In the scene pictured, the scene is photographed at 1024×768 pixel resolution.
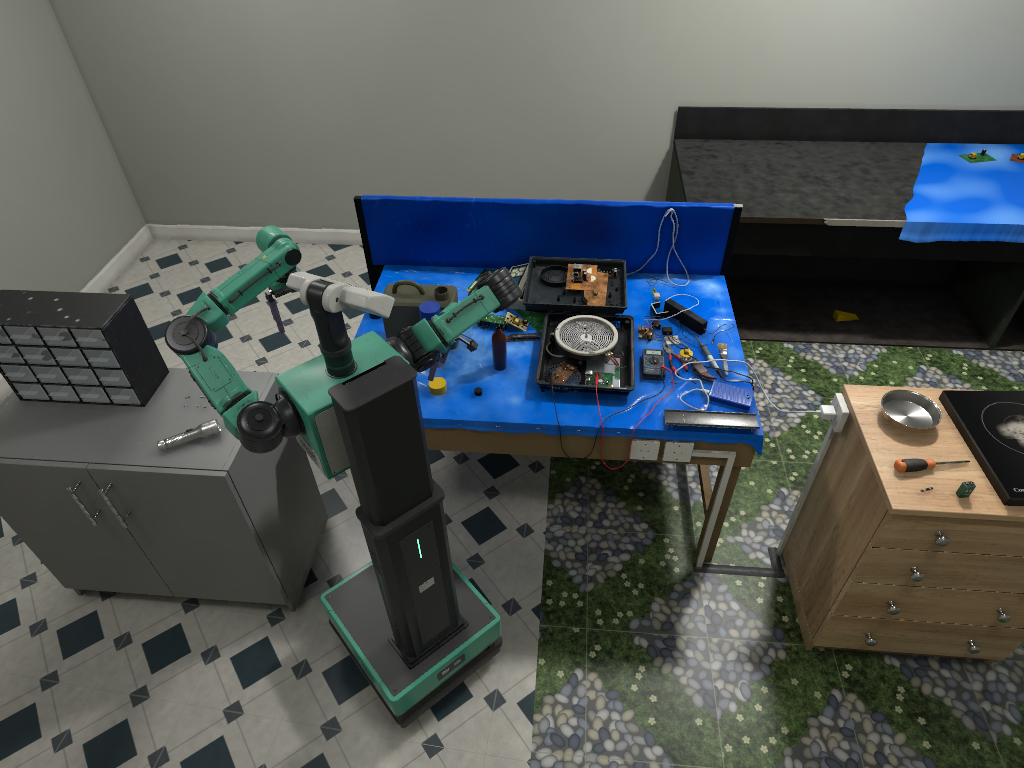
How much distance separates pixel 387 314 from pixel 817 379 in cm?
245.5

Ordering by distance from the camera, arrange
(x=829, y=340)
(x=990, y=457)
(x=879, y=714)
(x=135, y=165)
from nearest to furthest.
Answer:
1. (x=990, y=457)
2. (x=879, y=714)
3. (x=829, y=340)
4. (x=135, y=165)

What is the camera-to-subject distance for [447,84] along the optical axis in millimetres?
3449

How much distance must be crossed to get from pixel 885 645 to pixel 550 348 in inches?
55.22

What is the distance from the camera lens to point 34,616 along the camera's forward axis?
2354 mm

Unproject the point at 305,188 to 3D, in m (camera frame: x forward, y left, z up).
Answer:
(3.924, 1.203, 1.139)

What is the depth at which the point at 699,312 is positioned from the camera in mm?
2402

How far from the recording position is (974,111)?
3.277 meters

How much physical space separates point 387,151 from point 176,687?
2.774 m

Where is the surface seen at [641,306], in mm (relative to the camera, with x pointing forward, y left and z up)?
(2437, -468, 280)

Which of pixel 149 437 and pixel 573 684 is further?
pixel 573 684

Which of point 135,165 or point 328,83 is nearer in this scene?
point 328,83

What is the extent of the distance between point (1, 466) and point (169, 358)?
1564 millimetres

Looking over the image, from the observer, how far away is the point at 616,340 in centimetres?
217.9

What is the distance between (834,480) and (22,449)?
2361 millimetres

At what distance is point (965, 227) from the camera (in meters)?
2.825

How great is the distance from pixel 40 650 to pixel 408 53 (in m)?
2.971

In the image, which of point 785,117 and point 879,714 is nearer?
point 879,714

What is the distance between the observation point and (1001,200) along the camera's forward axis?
2947 millimetres

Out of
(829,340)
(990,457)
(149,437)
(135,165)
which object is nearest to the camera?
(990,457)

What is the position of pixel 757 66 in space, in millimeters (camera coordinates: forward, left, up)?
(3257, -1187, 1535)

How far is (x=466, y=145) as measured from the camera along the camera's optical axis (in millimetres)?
3659

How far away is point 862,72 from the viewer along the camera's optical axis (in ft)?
10.606
